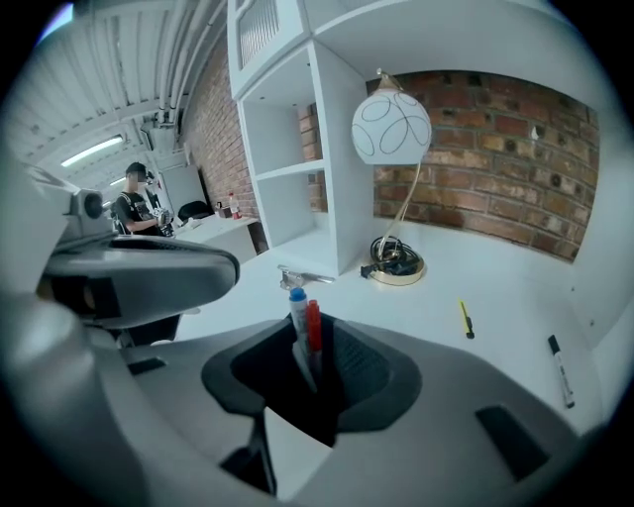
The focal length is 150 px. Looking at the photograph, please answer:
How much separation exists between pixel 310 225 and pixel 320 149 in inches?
12.74

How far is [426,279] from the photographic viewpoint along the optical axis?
0.293 meters

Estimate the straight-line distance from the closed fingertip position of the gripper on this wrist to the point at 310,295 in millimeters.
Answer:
210

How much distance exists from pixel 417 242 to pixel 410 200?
0.141 metres

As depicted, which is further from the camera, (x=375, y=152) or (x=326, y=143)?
(x=326, y=143)

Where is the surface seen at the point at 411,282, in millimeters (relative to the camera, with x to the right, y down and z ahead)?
(213, 77, 291)

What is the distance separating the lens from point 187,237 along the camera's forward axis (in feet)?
3.376

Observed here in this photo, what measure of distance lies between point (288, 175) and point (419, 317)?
53.8cm

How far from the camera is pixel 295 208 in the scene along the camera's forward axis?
0.549 metres

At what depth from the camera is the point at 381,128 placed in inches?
6.24

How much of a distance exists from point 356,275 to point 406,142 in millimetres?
285

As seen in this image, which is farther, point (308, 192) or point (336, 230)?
point (308, 192)

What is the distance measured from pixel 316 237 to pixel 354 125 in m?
0.395

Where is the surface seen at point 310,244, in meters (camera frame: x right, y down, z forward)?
(-0.015, -0.013, 0.509)

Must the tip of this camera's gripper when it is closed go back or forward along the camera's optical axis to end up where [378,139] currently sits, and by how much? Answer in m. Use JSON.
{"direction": "forward", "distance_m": 0.064}

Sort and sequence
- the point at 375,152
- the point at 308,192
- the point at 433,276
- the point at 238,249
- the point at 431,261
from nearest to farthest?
1. the point at 375,152
2. the point at 433,276
3. the point at 431,261
4. the point at 308,192
5. the point at 238,249

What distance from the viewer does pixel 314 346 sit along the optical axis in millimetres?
99

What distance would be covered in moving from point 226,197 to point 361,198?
5.164ft

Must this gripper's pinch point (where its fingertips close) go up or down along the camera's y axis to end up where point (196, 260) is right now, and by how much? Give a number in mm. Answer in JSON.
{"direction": "up", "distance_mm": 47}

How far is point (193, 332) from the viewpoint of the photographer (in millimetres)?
249

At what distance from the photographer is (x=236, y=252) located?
1.082 meters

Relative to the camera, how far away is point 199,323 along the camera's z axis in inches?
10.66

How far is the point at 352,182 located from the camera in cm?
30.9

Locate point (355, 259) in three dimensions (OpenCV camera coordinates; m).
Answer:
(0.111, 0.034, 0.402)

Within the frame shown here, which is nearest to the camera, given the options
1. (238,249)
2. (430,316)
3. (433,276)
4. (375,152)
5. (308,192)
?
(375,152)

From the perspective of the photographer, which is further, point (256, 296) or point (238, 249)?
point (238, 249)

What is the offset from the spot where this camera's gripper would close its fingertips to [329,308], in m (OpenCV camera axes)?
(0.035, 0.064, 0.167)
